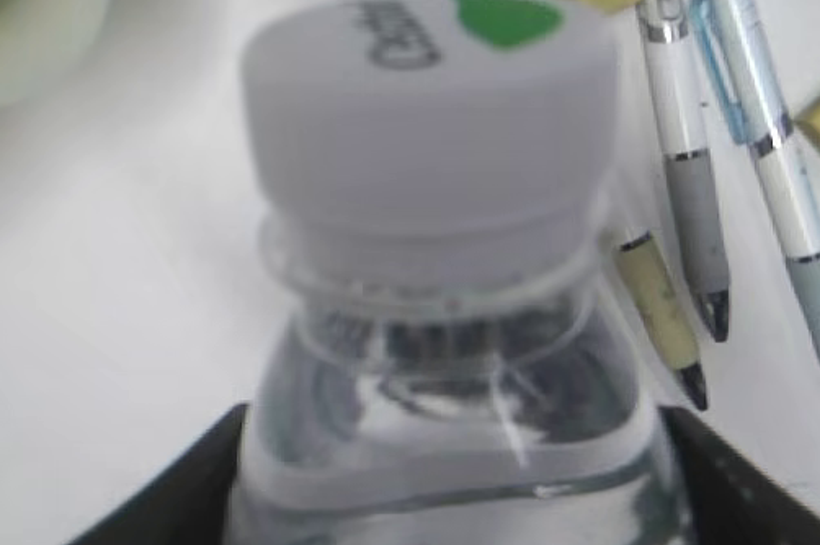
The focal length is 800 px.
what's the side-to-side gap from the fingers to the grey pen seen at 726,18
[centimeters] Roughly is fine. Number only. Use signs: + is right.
+7
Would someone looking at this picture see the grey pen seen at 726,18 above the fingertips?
yes
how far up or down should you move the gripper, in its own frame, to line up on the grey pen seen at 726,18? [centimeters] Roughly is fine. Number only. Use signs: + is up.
+6
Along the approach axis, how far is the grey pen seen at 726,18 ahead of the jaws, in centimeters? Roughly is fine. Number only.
11
